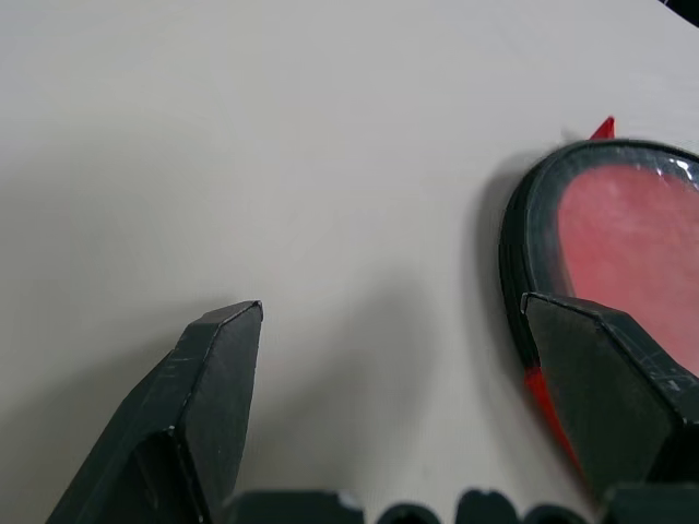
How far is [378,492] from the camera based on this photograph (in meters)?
0.103

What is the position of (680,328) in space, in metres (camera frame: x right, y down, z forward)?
(0.123, 0.024, 0.158)

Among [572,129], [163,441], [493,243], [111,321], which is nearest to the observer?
[163,441]

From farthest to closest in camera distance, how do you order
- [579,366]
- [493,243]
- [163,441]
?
[493,243] → [579,366] → [163,441]

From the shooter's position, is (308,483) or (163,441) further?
(308,483)

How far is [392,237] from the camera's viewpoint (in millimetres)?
144

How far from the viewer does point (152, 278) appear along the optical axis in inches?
4.42

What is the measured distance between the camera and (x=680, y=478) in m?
0.060

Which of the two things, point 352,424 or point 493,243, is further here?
point 493,243

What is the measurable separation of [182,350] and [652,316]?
163 millimetres

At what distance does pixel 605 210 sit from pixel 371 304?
0.369 feet

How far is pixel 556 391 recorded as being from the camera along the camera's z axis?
8.9cm

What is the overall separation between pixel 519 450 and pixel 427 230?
2.90 inches

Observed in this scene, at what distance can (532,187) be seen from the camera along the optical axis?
15.8 centimetres

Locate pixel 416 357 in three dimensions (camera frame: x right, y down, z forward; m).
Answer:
(0.019, 0.027, 0.125)

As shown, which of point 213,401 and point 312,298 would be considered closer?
point 213,401

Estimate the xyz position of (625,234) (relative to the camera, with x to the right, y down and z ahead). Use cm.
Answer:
(11.1, -1.2, 17.2)

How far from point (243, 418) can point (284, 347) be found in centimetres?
3.2

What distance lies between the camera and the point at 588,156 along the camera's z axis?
182 mm

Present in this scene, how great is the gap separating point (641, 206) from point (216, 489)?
19.5 centimetres

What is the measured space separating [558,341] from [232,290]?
0.081 metres

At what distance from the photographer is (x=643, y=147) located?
194 millimetres

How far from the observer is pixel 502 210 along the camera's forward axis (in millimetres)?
168
